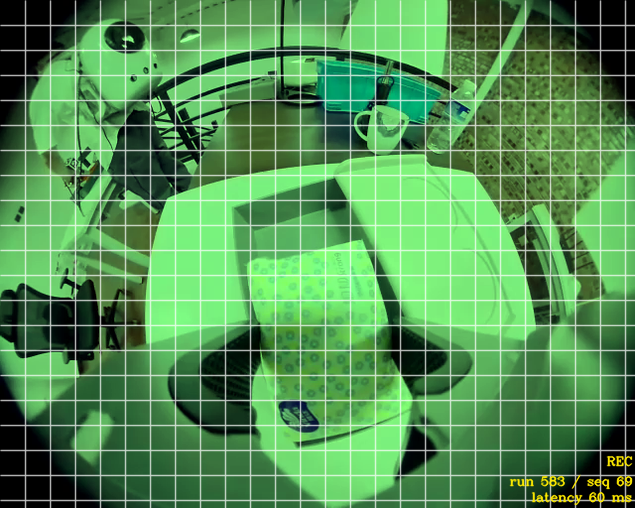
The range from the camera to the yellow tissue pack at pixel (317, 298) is 8.0cm.
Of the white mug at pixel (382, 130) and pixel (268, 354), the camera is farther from the white mug at pixel (382, 130).
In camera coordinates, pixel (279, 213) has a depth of 18.6cm.
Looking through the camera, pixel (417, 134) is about 37.4cm away.
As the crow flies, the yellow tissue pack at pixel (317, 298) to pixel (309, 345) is 2.6cm.
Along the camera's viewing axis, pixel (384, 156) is 15.6cm out.
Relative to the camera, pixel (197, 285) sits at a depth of 16.8cm.
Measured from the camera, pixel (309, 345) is 7.3cm away.
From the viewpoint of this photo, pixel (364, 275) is 8.6cm away.
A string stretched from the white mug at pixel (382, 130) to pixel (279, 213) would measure 26.2cm.
